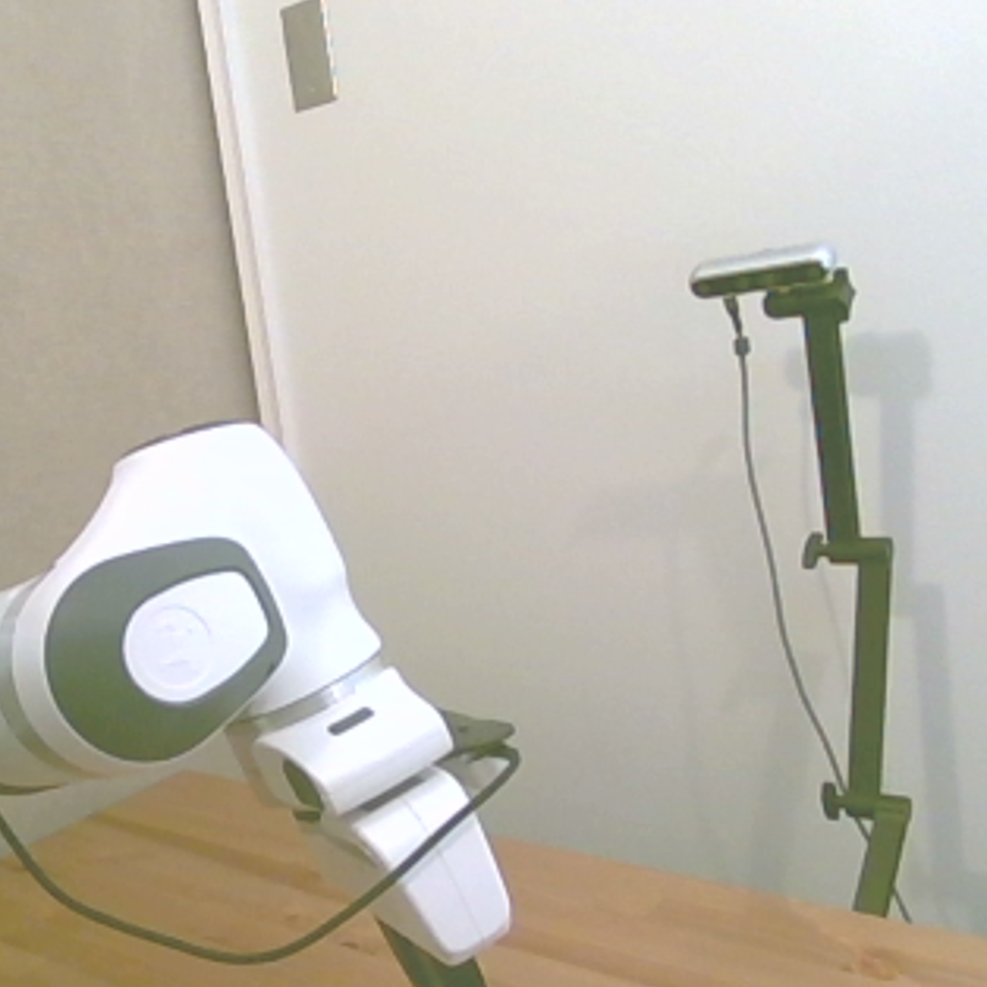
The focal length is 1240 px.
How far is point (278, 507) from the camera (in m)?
0.557
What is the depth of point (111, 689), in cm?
48.5
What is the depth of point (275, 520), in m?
0.555
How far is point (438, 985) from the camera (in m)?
0.605
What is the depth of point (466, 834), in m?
0.528
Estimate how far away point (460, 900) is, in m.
0.524
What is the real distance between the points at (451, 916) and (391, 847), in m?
0.039
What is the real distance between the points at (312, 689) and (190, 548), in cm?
8.9
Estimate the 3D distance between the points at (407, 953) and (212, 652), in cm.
21.6
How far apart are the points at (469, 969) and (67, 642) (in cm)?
26.4
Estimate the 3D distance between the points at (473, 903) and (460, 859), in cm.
1.9
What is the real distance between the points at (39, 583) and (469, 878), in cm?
21.9
